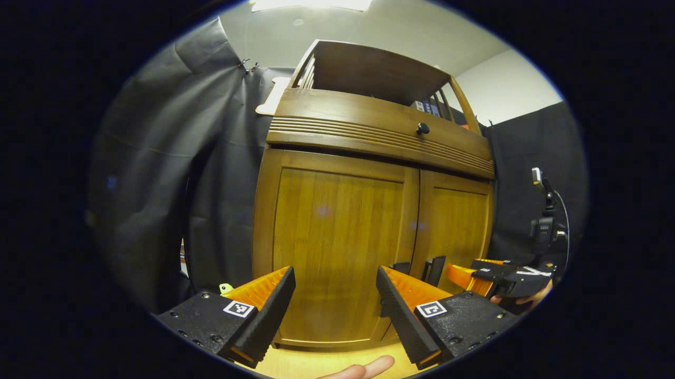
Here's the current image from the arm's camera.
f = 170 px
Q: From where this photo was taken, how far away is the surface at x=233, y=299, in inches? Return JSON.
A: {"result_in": 2.8}
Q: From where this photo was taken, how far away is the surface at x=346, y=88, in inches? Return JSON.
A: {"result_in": 25.9}
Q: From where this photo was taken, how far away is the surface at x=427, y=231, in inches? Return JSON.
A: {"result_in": 10.5}
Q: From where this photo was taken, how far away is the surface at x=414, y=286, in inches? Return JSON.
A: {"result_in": 3.9}
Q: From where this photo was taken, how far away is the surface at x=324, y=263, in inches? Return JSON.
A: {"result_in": 9.2}
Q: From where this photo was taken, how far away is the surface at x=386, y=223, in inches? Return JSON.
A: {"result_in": 10.1}
